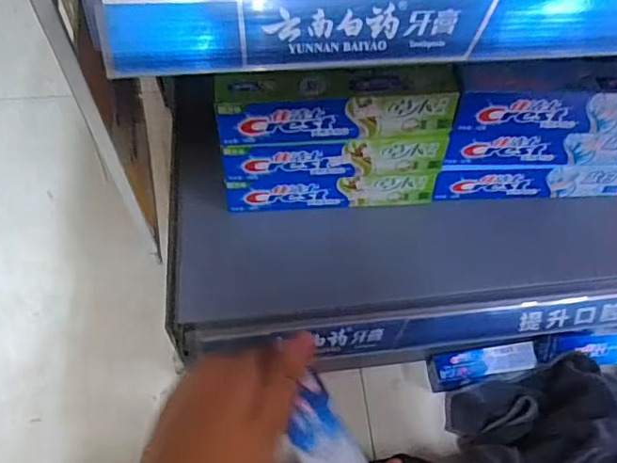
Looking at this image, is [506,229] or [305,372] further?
[506,229]

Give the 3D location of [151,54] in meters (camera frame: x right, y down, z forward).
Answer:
(-0.085, -0.096, 0.312)

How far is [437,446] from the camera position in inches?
25.05

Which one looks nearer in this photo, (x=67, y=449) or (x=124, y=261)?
(x=67, y=449)

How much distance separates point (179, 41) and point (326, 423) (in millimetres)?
242

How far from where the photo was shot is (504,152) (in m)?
0.55

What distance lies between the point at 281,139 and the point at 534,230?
33.1 centimetres

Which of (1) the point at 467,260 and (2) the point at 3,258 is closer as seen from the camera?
(1) the point at 467,260

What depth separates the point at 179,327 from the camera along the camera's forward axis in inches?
20.57

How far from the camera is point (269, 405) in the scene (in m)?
0.35

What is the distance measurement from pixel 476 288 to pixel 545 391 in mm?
136

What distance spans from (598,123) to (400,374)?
356 millimetres

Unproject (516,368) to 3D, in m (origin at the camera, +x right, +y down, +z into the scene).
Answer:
(0.246, 0.161, 0.646)

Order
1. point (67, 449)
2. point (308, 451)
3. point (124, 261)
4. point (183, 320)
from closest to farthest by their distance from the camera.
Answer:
point (308, 451) < point (183, 320) < point (67, 449) < point (124, 261)

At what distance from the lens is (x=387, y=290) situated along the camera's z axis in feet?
1.99

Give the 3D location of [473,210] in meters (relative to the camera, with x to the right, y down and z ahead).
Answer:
(0.193, -0.025, 0.644)

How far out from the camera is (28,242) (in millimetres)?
777

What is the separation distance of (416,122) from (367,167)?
6.5 centimetres

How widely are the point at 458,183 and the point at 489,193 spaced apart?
41mm

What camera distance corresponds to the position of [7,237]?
784 mm

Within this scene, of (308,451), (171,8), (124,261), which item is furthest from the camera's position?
(124,261)

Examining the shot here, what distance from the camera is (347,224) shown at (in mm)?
627

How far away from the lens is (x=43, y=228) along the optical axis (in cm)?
78.9
